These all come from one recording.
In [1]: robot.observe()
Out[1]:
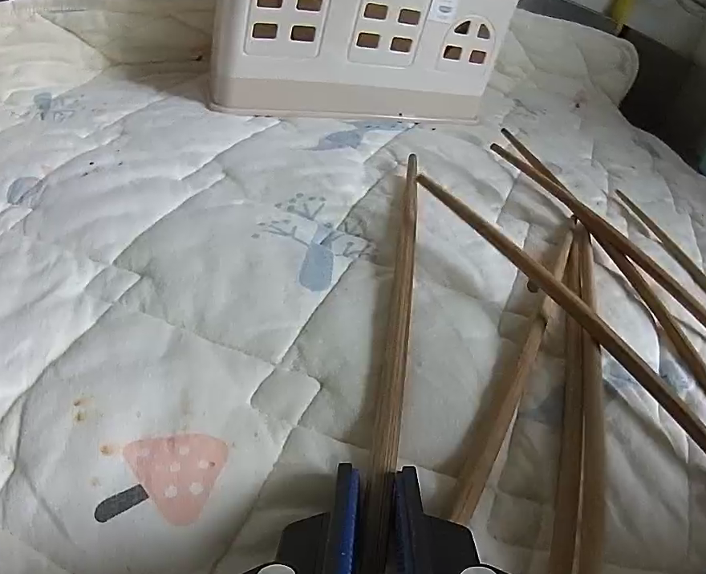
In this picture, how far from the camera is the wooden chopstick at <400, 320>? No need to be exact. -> around 6 inches
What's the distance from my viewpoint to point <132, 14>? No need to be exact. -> around 11 inches
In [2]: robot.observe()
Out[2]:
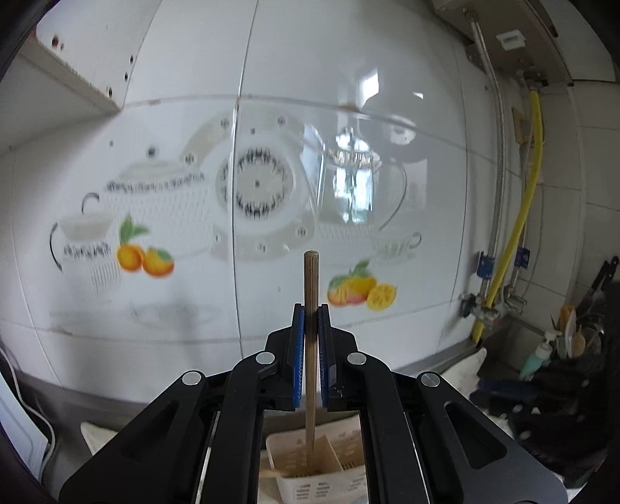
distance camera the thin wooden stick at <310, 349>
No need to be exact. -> around 5 inches
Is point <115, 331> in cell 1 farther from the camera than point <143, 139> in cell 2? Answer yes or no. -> no
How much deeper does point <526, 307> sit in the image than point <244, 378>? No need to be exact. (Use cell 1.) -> around 2 inches
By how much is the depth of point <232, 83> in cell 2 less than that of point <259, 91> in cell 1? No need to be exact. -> 4 inches
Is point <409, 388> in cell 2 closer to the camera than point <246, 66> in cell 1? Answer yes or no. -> yes
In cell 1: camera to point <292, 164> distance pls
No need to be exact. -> around 9 inches
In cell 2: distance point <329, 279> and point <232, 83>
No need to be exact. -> around 9 inches
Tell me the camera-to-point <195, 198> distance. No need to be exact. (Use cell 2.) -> around 8 inches
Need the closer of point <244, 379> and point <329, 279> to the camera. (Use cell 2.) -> point <244, 379>
